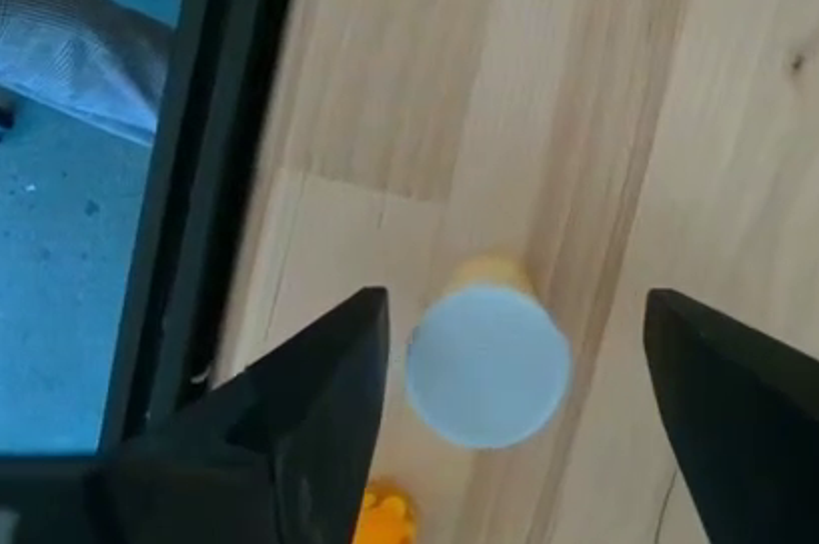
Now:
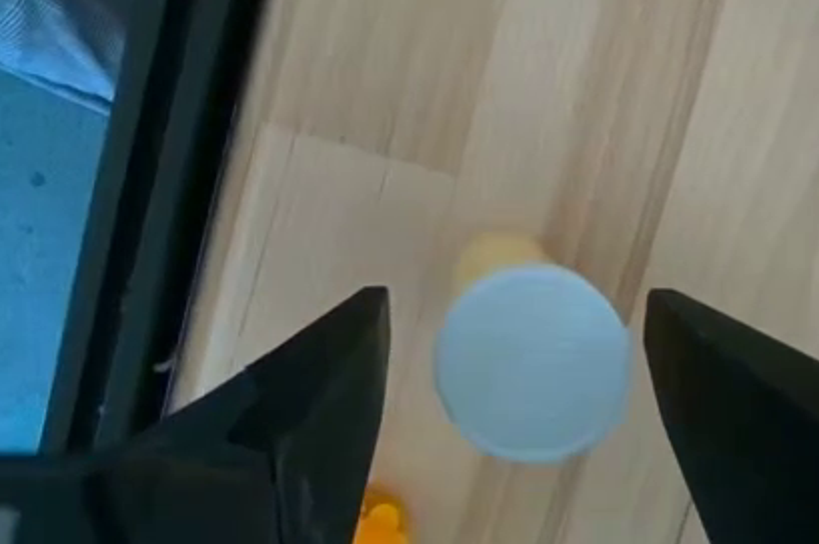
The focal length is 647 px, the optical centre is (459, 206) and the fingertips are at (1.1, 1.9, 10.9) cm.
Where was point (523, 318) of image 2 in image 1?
[481, 329]
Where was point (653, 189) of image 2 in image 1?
[621, 211]
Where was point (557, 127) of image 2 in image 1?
[533, 160]
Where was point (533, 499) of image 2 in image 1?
[527, 487]
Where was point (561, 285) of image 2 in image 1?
[512, 301]
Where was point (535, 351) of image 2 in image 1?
[493, 355]
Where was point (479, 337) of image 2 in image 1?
[446, 347]
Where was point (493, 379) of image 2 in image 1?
[459, 377]
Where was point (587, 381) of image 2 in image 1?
[532, 385]
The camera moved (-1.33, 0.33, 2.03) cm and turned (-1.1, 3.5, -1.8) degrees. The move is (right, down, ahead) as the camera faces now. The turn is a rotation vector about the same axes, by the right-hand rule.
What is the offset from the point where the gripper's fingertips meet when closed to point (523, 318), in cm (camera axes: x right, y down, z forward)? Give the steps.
Same point in image 1: (481, 329)
Lens distortion: small
Without the rotation = (481, 329) rotated by (1.1, -3.5, 1.8) degrees = (438, 316)
Parallax in x = 438 − 523 = -85 px
Pixels from centre = 438 − 459 = -21 px
Depth = (focal length × move right − pixels from centre × move ahead) / parallax = (647 × (-1.33) − (-21) × 2.03) / (-85) = (-860.51 − (-42.63)) / (-85) = -817.88 / (-85) = 9.6 cm
Right of the camera = (x − centre x) × depth / focal length = (523 − 459) × 9.6 / 647 = 0.9 cm
Down from the camera = (y − centre y) × depth / focal length = (318 − 206) × 9.6 / 647 = 1.7 cm
From the fingertips = (right, down, depth) − fingertips = (0.9, 1.7, 9.6) − (1.1, 1.9, 10.9) = (-0.2, -0.2, -1.3) cm
If I closed now, would that point be between the fingertips? yes
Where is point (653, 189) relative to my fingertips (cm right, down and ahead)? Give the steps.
Same point in image 1: (621, 211)
Lens distortion: small
Without the rotation = (621, 211) rotated by (1.1, -3.5, 1.8) degrees = (580, 203)
Parallax in x = 580 − 653 = -73 px
Pixels from centre = 580 − 459 = 121 px
Depth = (focal length × move right − pixels from centre × move ahead) / parallax = (647 × (-1.33) − 121 × 2.03) / (-73) = (-860.51 − 245.63) / (-73) = -1106.14 / (-73) = 15.2 cm
Right of the camera = (x − centre x) × depth / focal length = (653 − 459) × 15.2 / 647 = 4.6 cm
Down from the camera = (y − centre y) × depth / focal length = (189 − 206) × 15.2 / 647 = -0.4 cm
From the fingertips = (right, down, depth) − fingertips = (4.6, -0.4, 15.2) − (1.1, 1.9, 10.9) = (3.5, -2.3, 4.3) cm
If I closed now, would that point be between the fingertips? no
